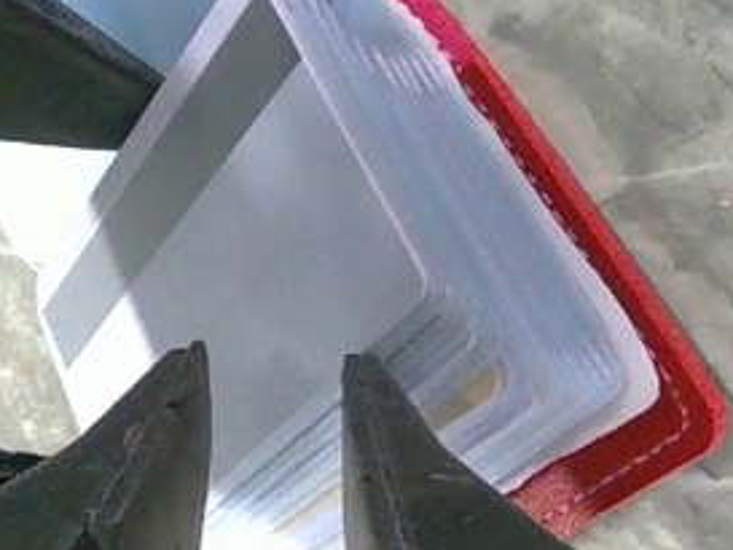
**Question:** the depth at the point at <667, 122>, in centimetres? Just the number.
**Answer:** 14.3

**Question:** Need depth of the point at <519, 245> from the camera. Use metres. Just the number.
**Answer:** 0.144

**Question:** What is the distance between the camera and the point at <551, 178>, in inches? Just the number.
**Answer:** 5.9

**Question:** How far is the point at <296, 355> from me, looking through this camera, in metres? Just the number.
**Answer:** 0.161

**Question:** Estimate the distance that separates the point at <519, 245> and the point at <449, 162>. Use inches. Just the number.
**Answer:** 0.5

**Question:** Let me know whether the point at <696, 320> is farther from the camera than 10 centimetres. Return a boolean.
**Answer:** true

